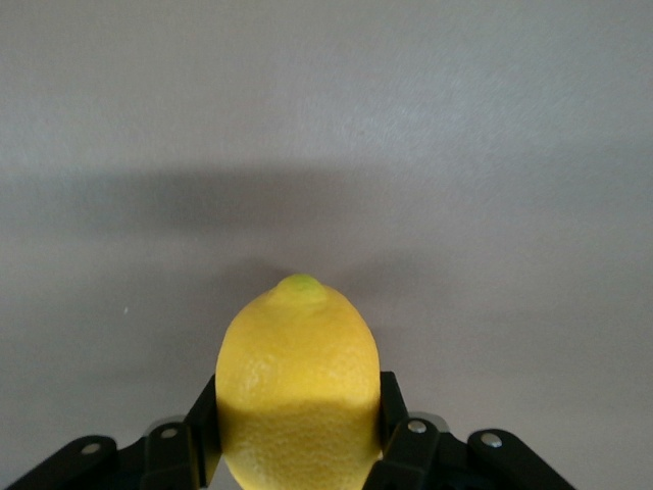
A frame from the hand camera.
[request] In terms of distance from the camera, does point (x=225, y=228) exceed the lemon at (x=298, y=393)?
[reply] yes
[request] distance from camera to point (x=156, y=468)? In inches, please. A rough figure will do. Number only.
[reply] 4
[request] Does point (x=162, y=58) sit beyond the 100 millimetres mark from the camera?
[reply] yes
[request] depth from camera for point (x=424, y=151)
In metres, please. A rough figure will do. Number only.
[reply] 0.18
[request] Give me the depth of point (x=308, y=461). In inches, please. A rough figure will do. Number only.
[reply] 5
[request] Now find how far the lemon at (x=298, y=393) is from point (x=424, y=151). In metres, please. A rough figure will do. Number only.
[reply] 0.12
